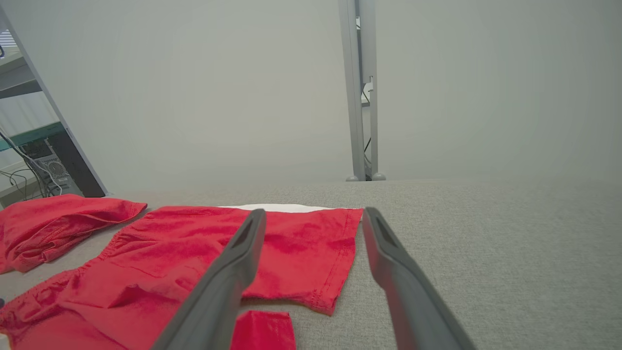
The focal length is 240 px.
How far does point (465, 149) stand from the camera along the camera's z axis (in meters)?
0.60

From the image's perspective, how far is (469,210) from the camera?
29.0 centimetres

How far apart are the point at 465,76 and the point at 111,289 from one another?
70.1 centimetres

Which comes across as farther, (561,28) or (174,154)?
(174,154)

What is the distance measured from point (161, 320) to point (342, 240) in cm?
17.0

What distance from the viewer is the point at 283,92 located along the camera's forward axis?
0.63 metres

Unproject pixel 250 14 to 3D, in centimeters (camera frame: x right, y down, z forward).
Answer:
(-14.2, -38.2, 56.5)

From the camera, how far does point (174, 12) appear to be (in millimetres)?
593

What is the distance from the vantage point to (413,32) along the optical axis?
0.52 metres

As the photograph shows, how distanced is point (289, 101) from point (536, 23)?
0.55 m

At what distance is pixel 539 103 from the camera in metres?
0.52

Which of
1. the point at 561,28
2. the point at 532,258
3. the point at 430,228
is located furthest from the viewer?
the point at 561,28

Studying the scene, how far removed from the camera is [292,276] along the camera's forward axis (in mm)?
221

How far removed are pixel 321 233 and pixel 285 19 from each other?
524 mm

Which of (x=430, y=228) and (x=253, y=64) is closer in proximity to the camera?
(x=430, y=228)

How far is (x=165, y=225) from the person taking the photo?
308mm

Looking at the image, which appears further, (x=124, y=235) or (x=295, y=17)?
(x=295, y=17)

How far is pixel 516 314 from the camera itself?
168mm

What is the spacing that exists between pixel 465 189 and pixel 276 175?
1.695 ft

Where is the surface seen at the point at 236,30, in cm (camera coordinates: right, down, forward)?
(-18.0, -35.7, 58.7)

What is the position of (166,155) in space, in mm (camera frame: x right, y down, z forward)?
(-472, -64, 791)

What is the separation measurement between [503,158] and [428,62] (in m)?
0.30

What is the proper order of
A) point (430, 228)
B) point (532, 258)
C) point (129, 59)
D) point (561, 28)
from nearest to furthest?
point (532, 258) < point (430, 228) < point (561, 28) < point (129, 59)
